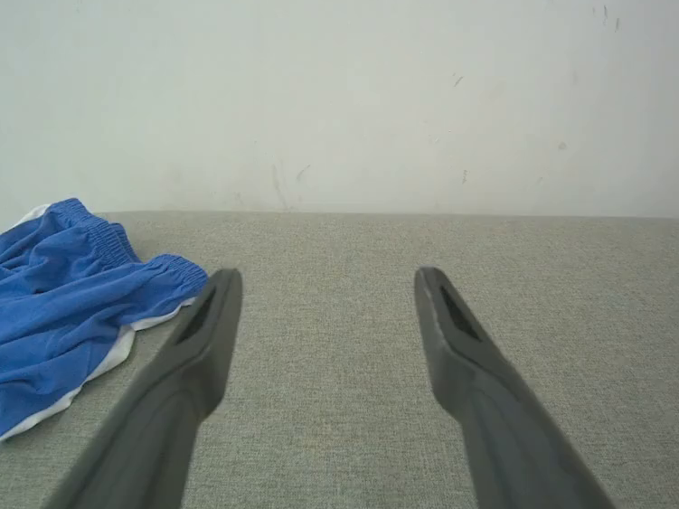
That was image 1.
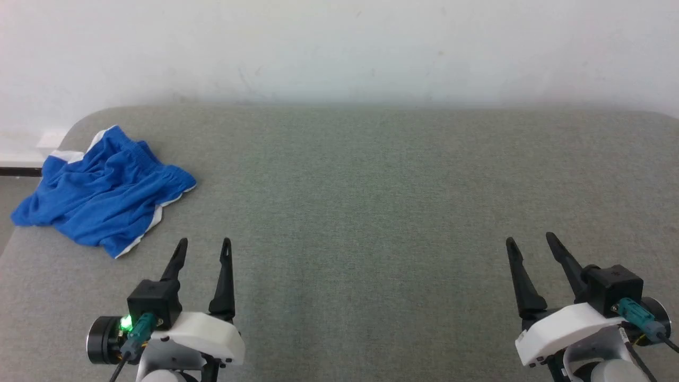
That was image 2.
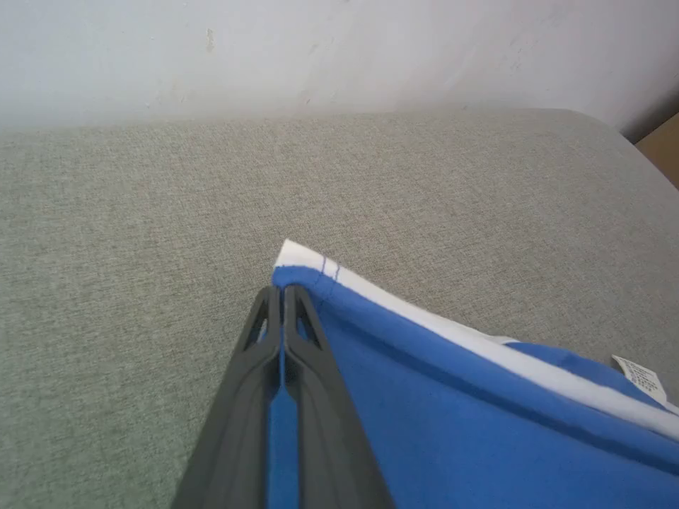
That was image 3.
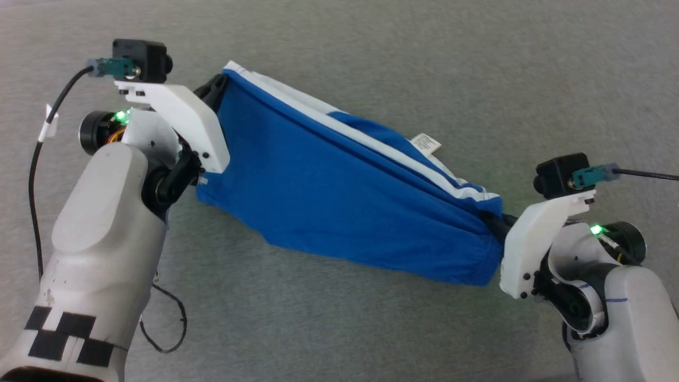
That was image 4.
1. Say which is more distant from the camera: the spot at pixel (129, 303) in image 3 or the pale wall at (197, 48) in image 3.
The pale wall at (197, 48) in image 3.
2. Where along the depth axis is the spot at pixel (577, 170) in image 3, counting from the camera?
0.393 m.
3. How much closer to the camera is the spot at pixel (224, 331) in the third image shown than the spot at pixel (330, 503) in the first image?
0.066 m.
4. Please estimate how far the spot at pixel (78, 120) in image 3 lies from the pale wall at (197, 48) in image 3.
0.136 m.
